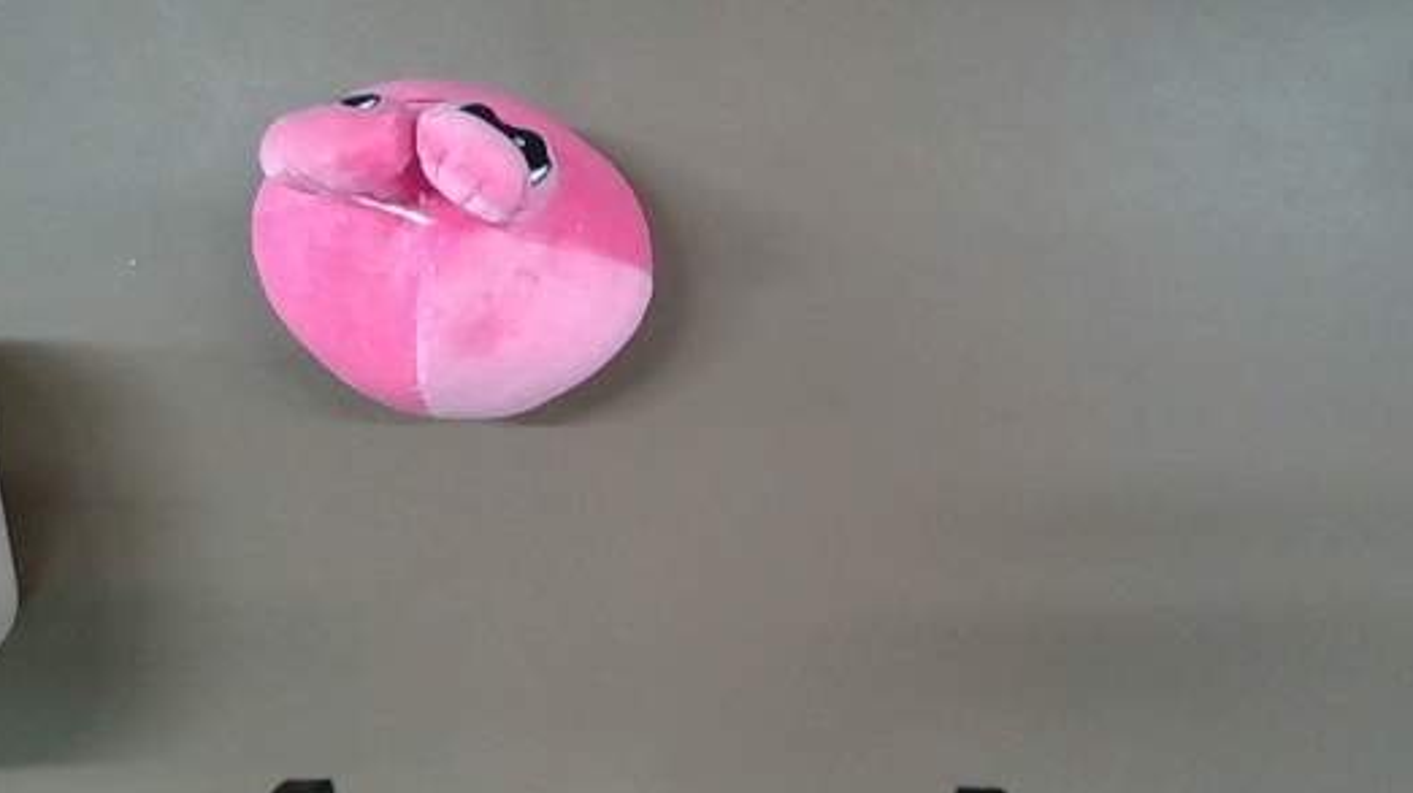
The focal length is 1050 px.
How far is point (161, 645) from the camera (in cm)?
61.8
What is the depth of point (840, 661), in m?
0.622
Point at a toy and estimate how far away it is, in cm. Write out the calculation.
Location: (453, 250)
Edge pixels: (255, 250), (648, 250)
Size in pixels = 648 - 255 = 393 px
Actual size: about 18.0 cm
Distance from the camera = focal length * actual size / size in pixels = 1050 * 18.0 / 393 = 48.1 cm
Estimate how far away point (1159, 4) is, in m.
0.557
